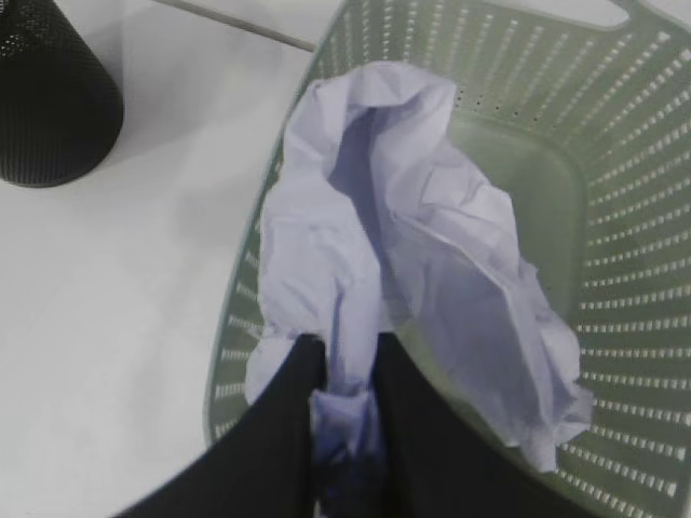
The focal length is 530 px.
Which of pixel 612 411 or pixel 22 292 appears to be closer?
pixel 612 411

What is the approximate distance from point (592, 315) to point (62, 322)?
9.92 inches

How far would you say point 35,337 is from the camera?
263mm

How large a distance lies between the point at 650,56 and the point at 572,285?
0.10 meters

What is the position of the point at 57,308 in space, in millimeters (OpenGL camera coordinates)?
(-144, -35, -266)

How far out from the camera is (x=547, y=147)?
0.28 meters

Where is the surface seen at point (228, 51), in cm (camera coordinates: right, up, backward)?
(-6.7, 10.5, -30.0)

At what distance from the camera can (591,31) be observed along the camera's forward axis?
22.0 centimetres

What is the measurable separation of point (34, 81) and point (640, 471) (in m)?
0.27

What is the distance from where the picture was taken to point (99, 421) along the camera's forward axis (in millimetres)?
253

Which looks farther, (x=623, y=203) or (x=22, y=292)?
(x=22, y=292)

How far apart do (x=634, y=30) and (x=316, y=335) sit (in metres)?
0.18

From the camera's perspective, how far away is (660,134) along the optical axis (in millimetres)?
217

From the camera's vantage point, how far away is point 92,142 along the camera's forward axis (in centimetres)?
27.6

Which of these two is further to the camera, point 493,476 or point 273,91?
point 273,91

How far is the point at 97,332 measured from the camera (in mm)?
263

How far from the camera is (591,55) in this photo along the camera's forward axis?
9.00 inches

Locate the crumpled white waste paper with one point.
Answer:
(411,282)
